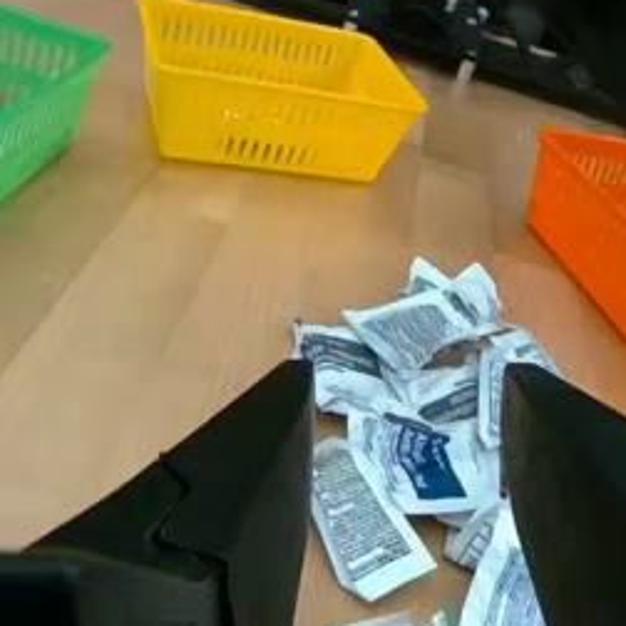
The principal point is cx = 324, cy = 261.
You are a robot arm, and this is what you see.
<question>position of the white packet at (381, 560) wrt camera, x right, y down, z forward, units centimetres?</question>
<answer>(1.7, 9.0, 24.2)</answer>
